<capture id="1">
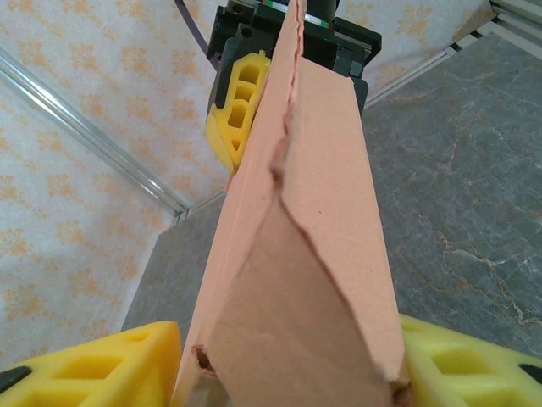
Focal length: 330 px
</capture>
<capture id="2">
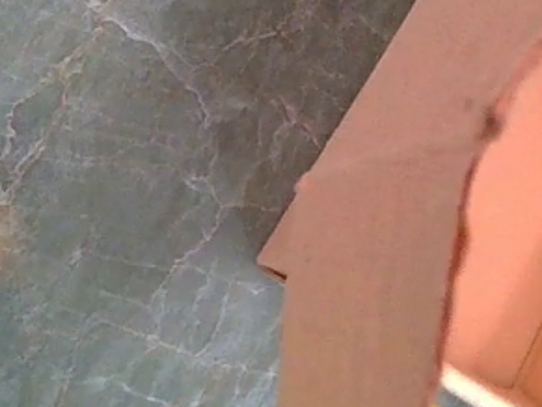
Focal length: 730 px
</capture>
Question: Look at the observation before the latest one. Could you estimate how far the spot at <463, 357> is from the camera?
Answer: approx. 6.5 cm

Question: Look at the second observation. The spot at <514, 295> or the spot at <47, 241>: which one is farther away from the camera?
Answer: the spot at <514, 295>

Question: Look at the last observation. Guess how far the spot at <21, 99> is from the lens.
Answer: approx. 18.8 cm

